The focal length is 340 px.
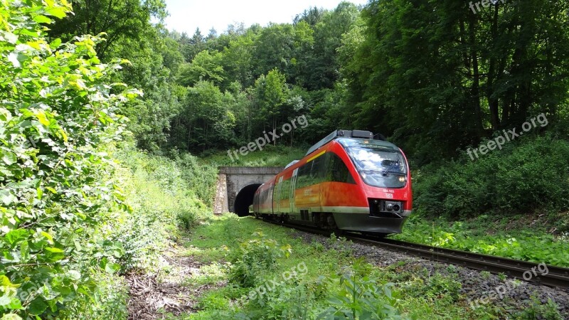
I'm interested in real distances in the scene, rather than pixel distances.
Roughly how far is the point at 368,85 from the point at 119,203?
24.1m

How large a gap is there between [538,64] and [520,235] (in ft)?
27.5

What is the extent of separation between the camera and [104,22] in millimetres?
17844

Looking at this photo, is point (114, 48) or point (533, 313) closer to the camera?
point (533, 313)

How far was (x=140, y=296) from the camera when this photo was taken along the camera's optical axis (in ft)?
16.5

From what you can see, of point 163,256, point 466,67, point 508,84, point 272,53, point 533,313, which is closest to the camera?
point 533,313

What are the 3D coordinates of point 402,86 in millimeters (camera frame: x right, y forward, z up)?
(6462, 18406, 4017)

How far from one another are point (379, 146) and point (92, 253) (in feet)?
27.4

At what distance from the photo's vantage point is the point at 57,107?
3244 millimetres

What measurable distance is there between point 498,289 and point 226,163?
130 ft

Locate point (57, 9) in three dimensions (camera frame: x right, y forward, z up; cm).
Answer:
(-170, 252, 112)

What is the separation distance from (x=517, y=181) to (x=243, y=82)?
65.8 meters

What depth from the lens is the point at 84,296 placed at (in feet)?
11.0

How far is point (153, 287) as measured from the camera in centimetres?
550

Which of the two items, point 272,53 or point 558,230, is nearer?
point 558,230

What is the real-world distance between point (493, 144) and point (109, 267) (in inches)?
623

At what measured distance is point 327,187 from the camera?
10258mm

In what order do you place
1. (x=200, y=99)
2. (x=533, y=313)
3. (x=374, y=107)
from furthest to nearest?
(x=200, y=99)
(x=374, y=107)
(x=533, y=313)

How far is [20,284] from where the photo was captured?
203cm

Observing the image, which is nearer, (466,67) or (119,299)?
(119,299)

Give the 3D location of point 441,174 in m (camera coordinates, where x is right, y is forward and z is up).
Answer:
(7.01, 15.09, -0.65)

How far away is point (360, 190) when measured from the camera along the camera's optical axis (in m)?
8.73

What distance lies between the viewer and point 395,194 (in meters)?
8.88
